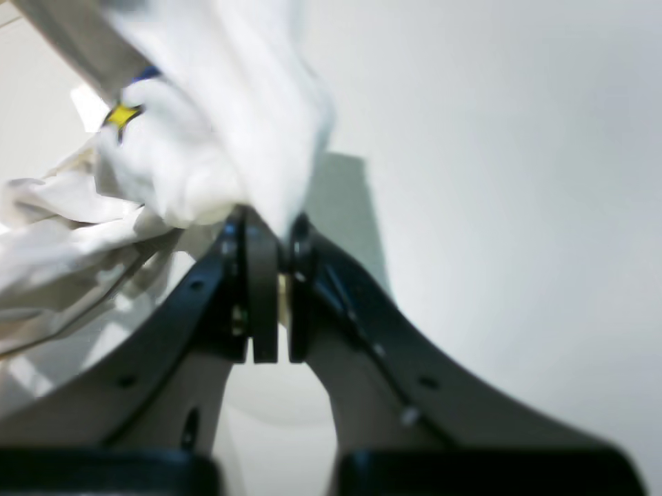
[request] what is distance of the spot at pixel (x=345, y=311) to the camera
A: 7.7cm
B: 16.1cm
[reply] A: 7.7cm
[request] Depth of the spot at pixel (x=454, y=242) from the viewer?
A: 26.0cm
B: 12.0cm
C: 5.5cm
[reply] A: 26.0cm
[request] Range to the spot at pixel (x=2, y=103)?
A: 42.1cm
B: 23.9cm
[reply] A: 42.1cm
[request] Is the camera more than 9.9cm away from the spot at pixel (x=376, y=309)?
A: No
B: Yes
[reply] A: No
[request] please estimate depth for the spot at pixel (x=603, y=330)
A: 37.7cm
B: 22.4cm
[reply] B: 22.4cm
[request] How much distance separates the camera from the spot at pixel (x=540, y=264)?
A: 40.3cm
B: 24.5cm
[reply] B: 24.5cm
